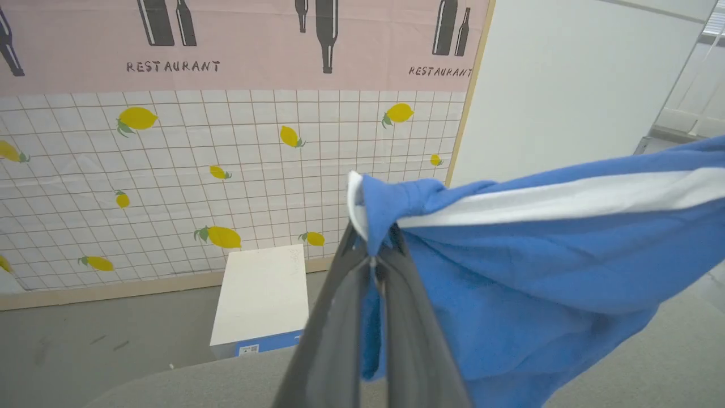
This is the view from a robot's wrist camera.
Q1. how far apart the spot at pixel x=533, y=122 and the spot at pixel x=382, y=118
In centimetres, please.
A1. 71.2 cm

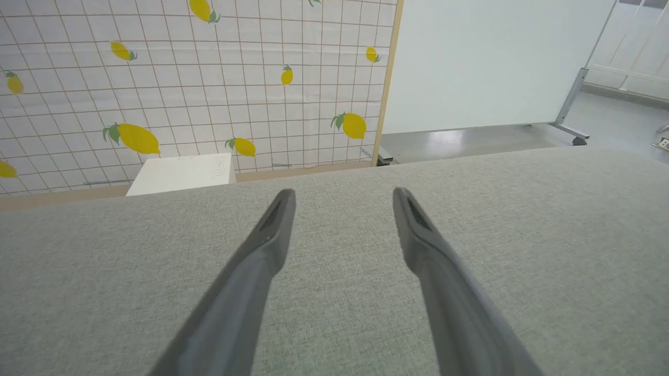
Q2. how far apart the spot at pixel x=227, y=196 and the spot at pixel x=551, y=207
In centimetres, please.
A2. 32.0 cm

